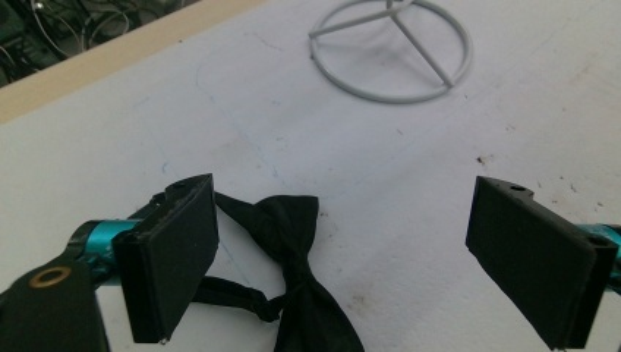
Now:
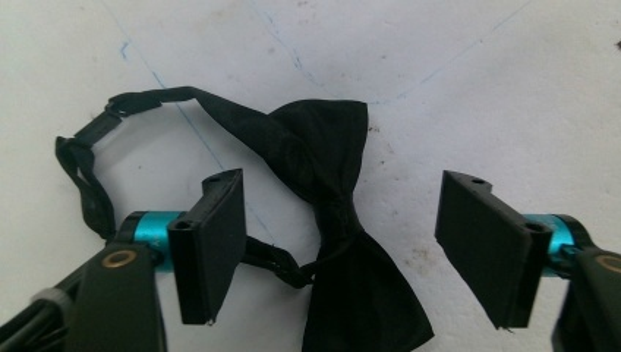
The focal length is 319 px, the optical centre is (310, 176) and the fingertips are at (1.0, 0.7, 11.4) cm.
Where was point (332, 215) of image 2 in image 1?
[291, 265]
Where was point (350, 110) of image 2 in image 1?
[307, 201]
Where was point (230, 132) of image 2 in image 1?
[228, 215]
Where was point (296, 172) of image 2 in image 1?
[269, 239]
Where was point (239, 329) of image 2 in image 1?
out of view
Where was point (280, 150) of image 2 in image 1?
[259, 225]
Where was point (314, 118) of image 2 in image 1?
[283, 206]
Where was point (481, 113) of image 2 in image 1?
[395, 202]
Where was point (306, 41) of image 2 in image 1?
[281, 161]
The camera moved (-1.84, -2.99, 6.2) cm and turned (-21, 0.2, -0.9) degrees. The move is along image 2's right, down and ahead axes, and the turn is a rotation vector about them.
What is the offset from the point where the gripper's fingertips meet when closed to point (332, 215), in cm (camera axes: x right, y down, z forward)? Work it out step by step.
Same point in image 1: (291, 265)
Lens distortion: small
Corrected for the turn = (291, 265) rotated by (21, -0.2, 0.9) degrees = (290, 145)
Shift in y = 145 − 215 = -70 px
Pixels from centre = 145 − 176 = -31 px
Depth = (focal length × move down − pixels from centre × move ahead) / shift = (319 × (-2.99) − (-31) × 6.2) / (-70) = (-953.81 − (-192.2)) / (-70) = -761.61 / (-70) = 10.9 cm
Right of the camera = (x − centre x) × depth / focal length = (332 − 310) × 10.9 / 319 = 0.8 cm
Down from the camera = (y − centre y) × depth / focal length = (215 − 176) × 10.9 / 319 = 1.3 cm
From the fingertips = (right, down, depth) − fingertips = (0.8, 1.3, 10.9) − (1.0, 0.7, 11.4) = (-0.2, 0.6, -0.5) cm
Is that point where the fingertips would close? yes
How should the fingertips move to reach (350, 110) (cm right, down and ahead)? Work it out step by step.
Same point in image 1: (307, 201)
Lens distortion: small
Corrected for the turn = (307, 201) rotated by (21, -0.2, 0.9) degrees = (306, 81)
Shift in x = 306 − 350 = -44 px
Pixels from centre = 306 − 310 = -4 px
Depth = (focal length × move right − pixels from centre × move ahead) / shift = (319 × (-1.84) − (-4) × 6.2) / (-44) = (-586.96 − (-24.8)) / (-44) = -562.16 / (-44) = 12.8 cm
Right of the camera = (x − centre x) × depth / focal length = (350 − 310) × 12.8 / 319 = 1.6 cm
Down from the camera = (y − centre y) × depth / focal length = (110 − 176) × 12.8 / 319 = -2.6 cm
From the fingertips = (right, down, depth) − fingertips = (1.6, -2.6, 12.8) − (1.0, 0.7, 11.4) = (0.6, -3.3, 1.4) cm
Is that point where the fingertips would close? no
